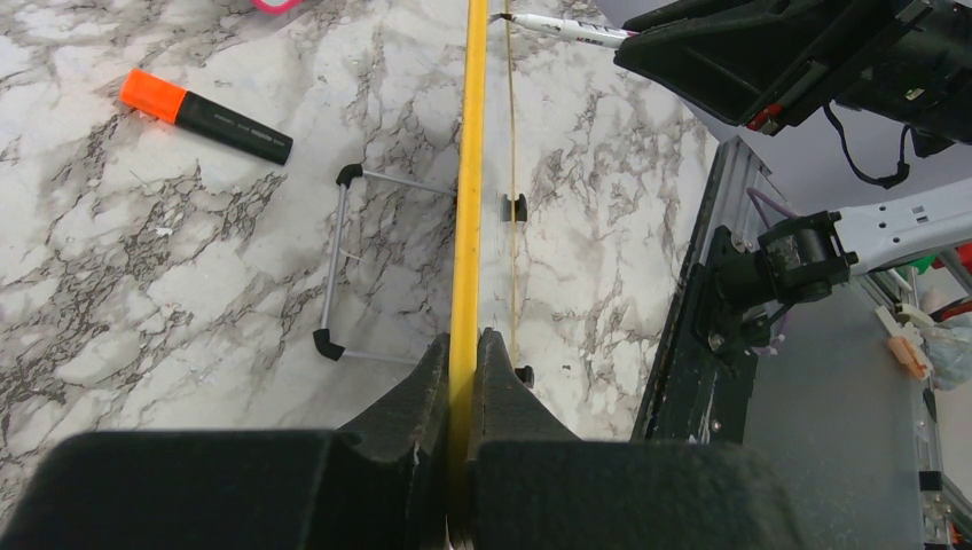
Could the gripper sweep through the whole right half of the photo and hit the orange-capped black marker located at (x=163, y=100)?
no

Placing cropped thumbnails of the white marker located at (x=569, y=29) and the orange-capped black marker located at (x=163, y=100) side by side in their original left-to-right order, which would be at the right end, the orange-capped black marker located at (x=163, y=100) or the white marker located at (x=569, y=29)?
the white marker

